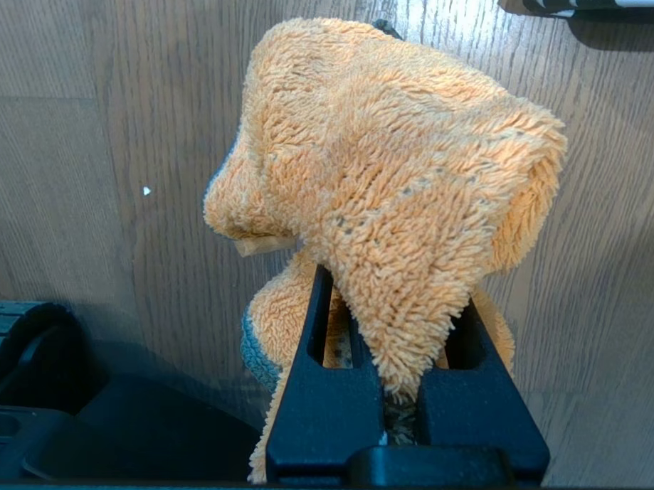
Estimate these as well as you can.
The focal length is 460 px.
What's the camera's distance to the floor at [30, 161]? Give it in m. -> It's about 0.424 m away.
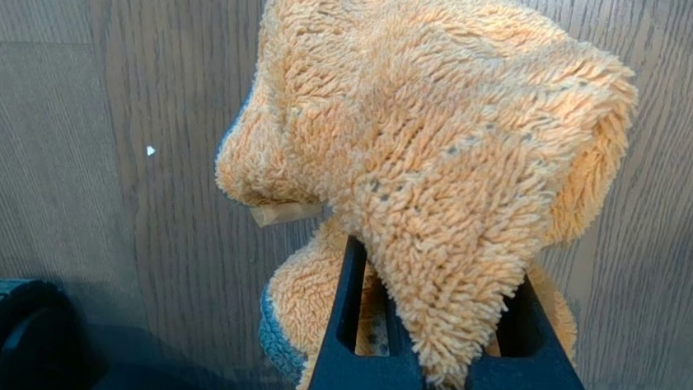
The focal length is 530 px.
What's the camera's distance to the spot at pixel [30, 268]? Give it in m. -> It's about 0.491 m away.
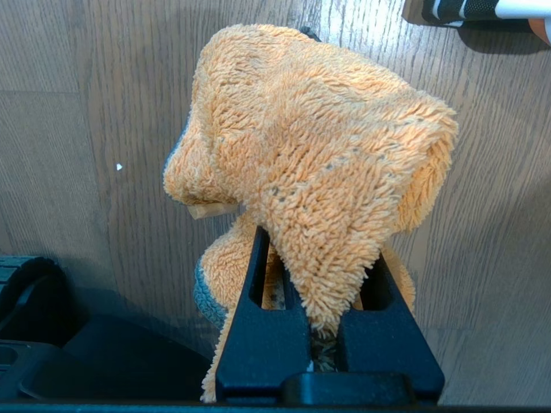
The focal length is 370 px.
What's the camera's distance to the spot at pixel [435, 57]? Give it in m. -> It's about 0.371 m away.
